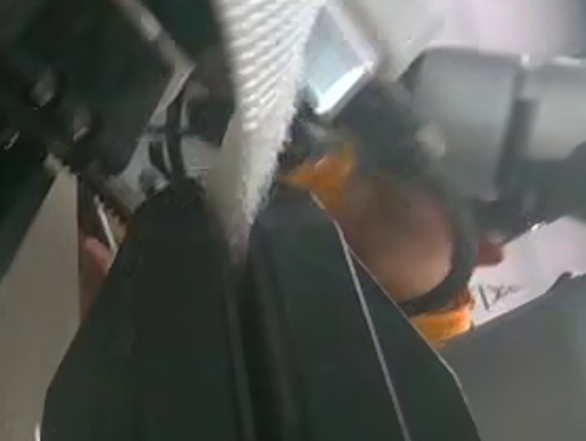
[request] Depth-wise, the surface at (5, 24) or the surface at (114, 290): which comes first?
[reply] The surface at (114, 290)
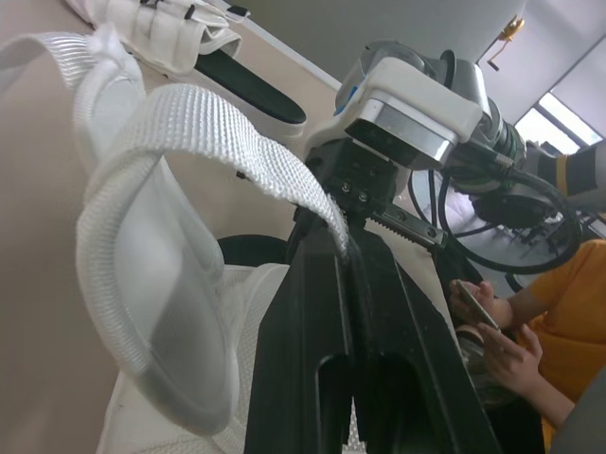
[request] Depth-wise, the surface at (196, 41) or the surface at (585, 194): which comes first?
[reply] The surface at (585, 194)
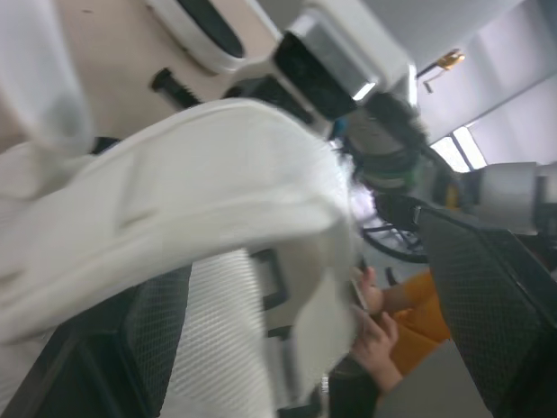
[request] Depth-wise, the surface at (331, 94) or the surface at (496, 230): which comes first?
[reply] The surface at (496, 230)
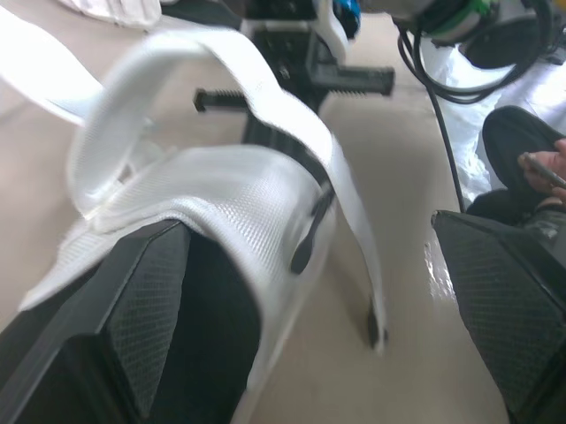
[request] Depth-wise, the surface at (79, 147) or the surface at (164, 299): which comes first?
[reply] The surface at (164, 299)
